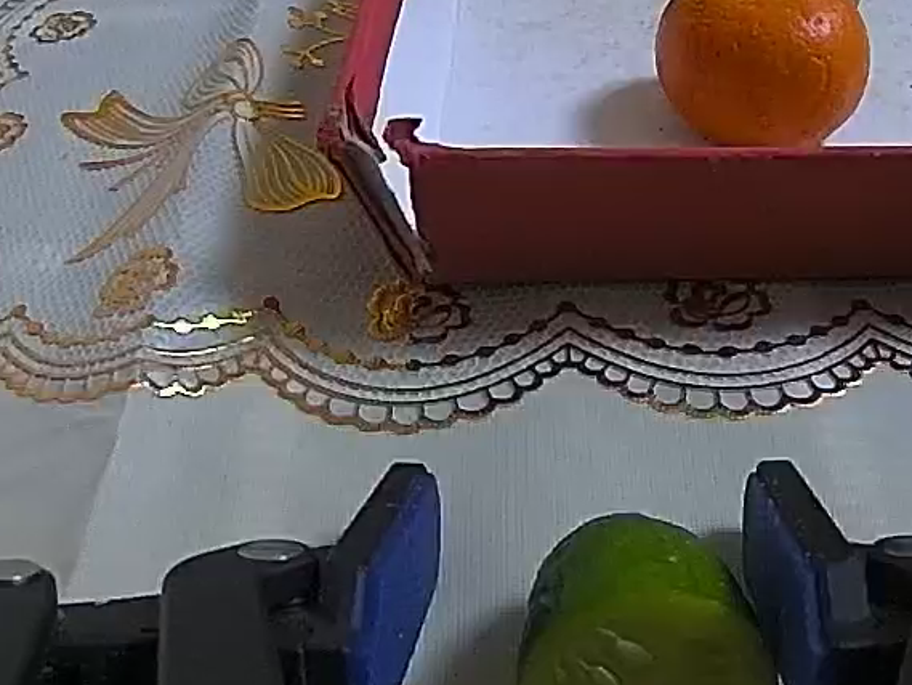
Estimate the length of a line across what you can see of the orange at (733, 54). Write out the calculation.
Real span ≈ 4.3 cm
Edges: (656, 54), (867, 54)
Span in the image = 867 − 656 = 211 px
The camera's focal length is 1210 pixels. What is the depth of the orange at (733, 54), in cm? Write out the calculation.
Depth = focal length × real span ÷ span in the image = 1210 × 4.3 ÷ 211 = 24.7 cm
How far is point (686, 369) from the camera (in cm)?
19.7
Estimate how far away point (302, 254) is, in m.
0.217
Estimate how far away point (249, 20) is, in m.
0.298
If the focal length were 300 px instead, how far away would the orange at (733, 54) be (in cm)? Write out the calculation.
Depth = focal length × real span ÷ span in the image = 300 × 4.3 ÷ 211 = 6.1 cm
